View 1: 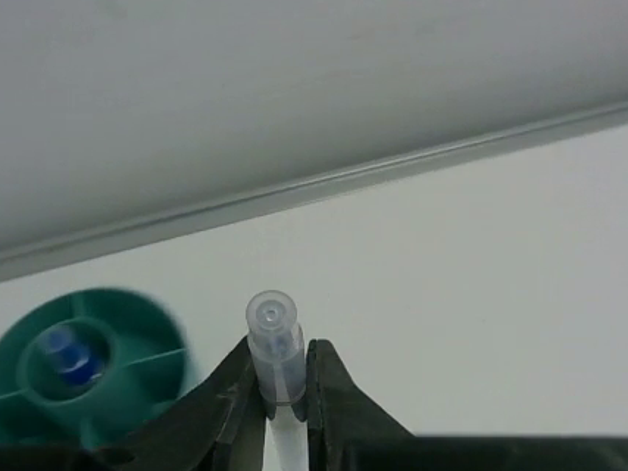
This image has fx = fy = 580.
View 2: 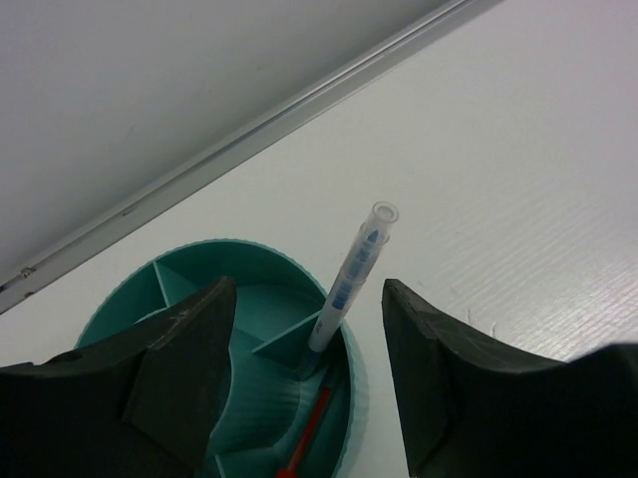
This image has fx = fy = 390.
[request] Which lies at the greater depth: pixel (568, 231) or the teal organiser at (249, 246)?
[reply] Pixel (568, 231).
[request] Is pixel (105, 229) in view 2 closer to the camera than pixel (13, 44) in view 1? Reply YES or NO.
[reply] YES.
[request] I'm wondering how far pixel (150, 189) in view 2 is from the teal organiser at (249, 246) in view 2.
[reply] 23.7cm.
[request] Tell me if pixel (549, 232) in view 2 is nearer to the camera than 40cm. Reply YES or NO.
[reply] YES.
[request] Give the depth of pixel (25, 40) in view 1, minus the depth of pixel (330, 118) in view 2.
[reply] 13.5cm.
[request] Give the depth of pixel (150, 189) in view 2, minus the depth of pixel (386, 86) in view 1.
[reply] -23.2cm.
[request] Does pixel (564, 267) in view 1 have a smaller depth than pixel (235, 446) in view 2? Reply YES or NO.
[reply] NO.
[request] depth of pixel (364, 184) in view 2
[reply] 30.8cm.
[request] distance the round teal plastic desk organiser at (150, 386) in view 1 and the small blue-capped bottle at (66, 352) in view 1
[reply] 8.3cm.
